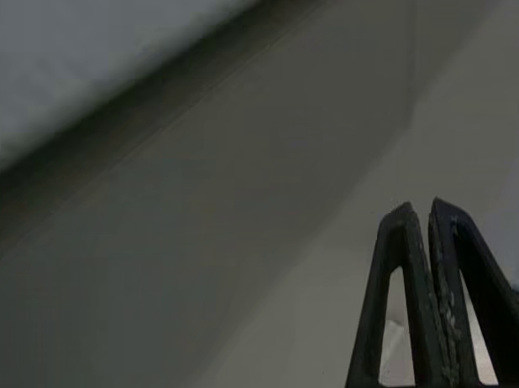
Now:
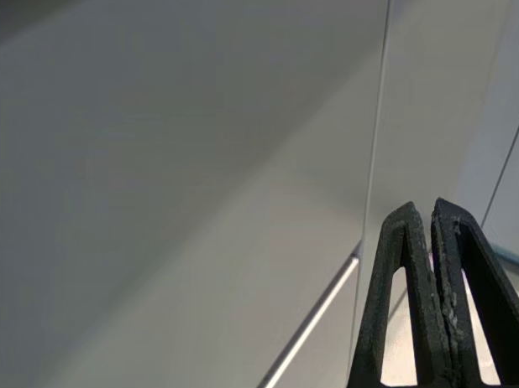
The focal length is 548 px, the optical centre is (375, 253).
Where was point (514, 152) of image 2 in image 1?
out of view
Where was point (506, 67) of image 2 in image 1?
out of view
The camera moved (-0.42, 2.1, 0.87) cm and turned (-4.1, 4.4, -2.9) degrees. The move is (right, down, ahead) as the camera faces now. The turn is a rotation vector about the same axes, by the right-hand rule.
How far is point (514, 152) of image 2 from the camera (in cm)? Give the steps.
Same point in image 1: out of view, so can't triangulate
Depth by eye ≈ 79.6 cm
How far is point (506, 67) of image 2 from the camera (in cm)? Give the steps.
Same point in image 1: out of view, so can't triangulate
Depth by eye ≈ 69.8 cm
